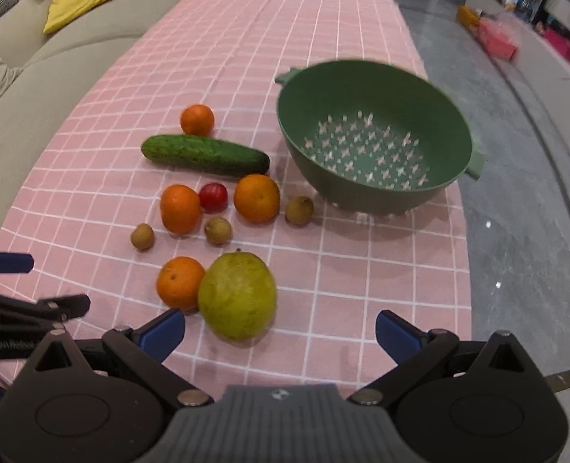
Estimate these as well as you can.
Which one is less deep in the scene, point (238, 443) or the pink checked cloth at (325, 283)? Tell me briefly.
Point (238, 443) is nearer the lens.
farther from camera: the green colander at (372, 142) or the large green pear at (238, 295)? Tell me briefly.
It's the green colander.
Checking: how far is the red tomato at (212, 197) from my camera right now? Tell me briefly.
Approximately 0.283 m.
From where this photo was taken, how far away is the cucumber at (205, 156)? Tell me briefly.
It's roughly 0.294 m from the lens.
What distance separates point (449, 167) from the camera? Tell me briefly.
Approximately 0.259 m.
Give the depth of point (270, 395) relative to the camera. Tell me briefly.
Roughly 0.057 m.
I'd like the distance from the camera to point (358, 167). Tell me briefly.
It's 0.320 m away.
